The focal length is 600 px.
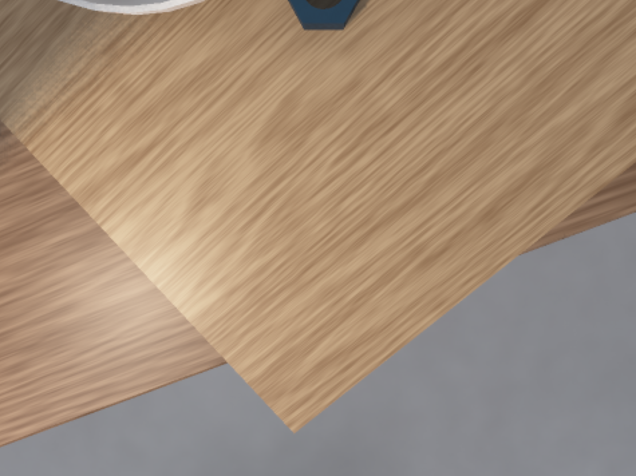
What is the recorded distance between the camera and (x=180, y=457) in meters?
1.285

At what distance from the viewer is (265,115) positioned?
358 mm

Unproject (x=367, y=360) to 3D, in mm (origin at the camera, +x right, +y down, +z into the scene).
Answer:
(31, 77, 380)

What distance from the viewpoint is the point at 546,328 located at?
1.226m

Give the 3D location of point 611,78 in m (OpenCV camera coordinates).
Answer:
(0.164, -0.089, 0.352)

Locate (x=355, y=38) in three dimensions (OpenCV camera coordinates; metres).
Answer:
(0.021, -0.113, 0.350)

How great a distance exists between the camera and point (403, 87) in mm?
354

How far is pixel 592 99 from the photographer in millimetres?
354

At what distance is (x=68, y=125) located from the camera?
360mm

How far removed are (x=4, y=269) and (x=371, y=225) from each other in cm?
23.3

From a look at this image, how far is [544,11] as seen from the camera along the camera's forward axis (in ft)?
1.138

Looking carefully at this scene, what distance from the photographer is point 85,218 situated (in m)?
0.369

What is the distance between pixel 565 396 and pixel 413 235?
40.98 inches

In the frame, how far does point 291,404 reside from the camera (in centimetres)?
38.6
